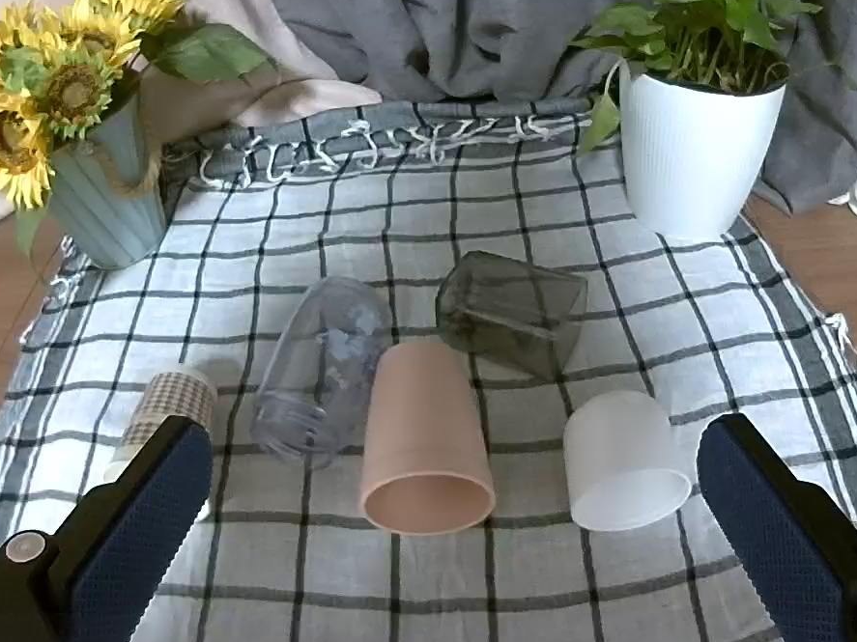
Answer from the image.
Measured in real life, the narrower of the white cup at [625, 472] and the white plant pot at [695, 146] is the white cup.
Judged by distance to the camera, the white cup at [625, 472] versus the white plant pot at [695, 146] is closer.
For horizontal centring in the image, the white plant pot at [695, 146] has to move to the left.
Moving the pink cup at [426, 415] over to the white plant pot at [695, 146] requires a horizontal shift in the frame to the right.
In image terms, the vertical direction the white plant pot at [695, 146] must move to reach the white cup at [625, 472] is down.
